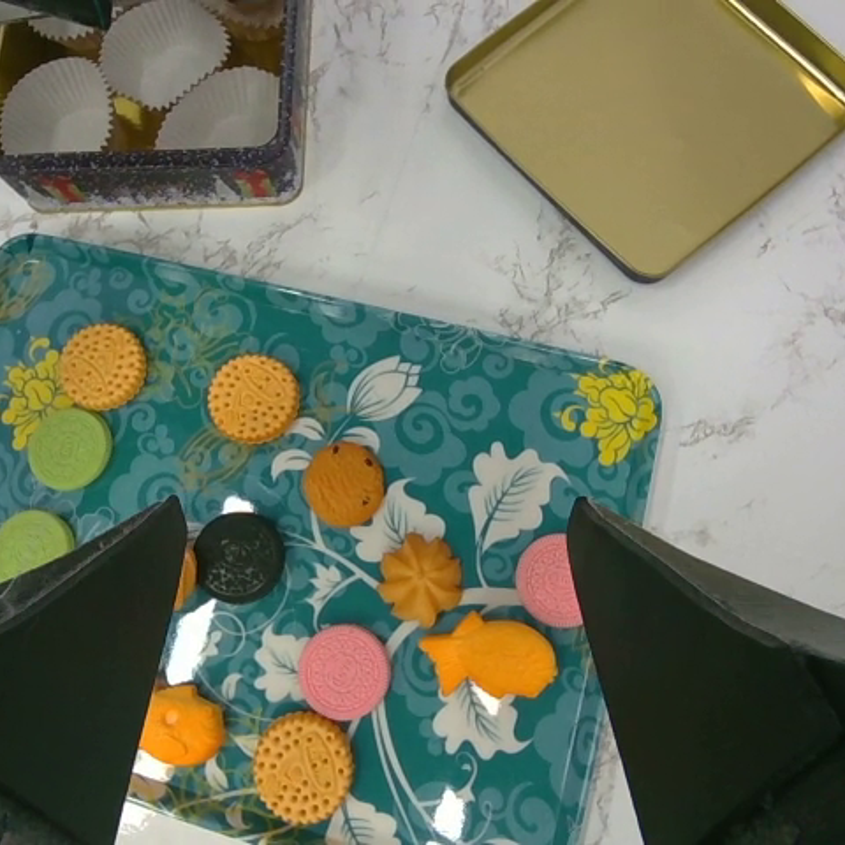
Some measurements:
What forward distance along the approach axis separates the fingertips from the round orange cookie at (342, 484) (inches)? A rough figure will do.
5 in
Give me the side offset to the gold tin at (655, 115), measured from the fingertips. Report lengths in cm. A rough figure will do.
16 cm right
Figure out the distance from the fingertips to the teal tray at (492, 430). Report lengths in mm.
217 mm
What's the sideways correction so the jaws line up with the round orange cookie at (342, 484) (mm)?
17 mm left
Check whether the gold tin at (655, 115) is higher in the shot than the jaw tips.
yes
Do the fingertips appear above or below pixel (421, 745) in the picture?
above
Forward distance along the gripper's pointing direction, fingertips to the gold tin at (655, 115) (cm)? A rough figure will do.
30 cm
